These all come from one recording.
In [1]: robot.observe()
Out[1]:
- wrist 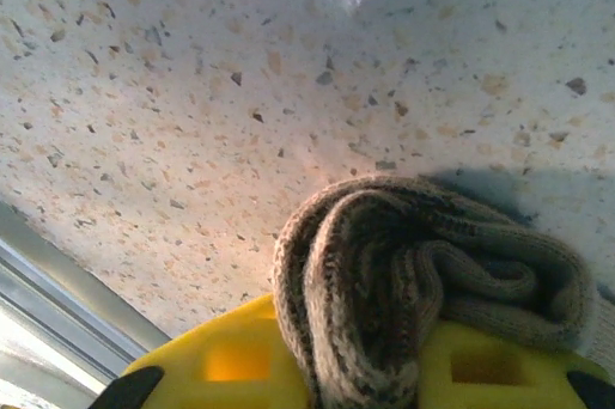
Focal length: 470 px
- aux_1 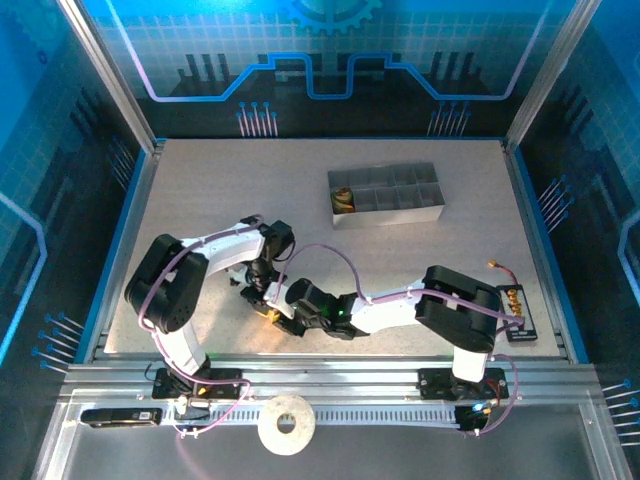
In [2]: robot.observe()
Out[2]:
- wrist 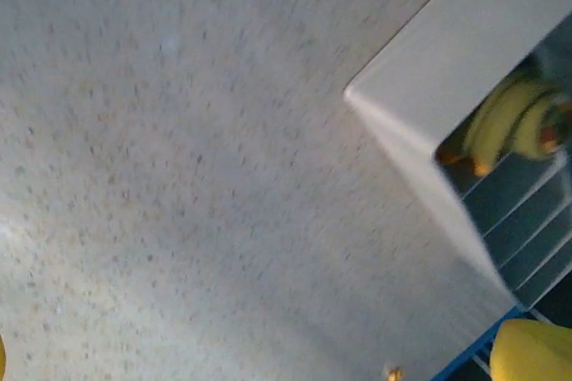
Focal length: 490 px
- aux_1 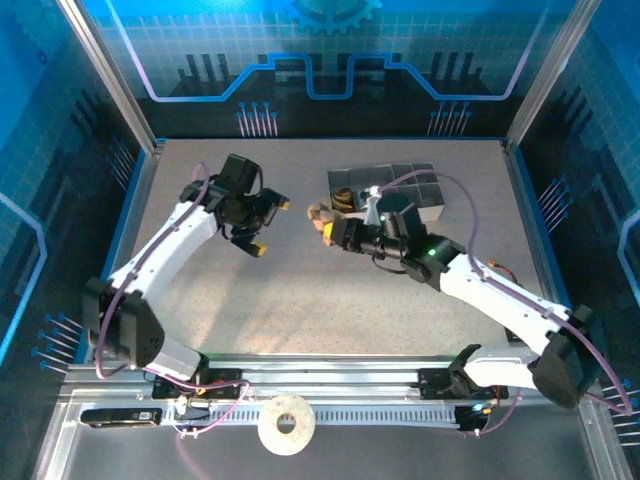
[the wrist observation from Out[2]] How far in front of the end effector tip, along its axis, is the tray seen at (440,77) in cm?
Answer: 19.4 centimetres
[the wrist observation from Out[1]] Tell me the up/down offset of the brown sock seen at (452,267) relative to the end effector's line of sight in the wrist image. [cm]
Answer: 1.8 centimetres up
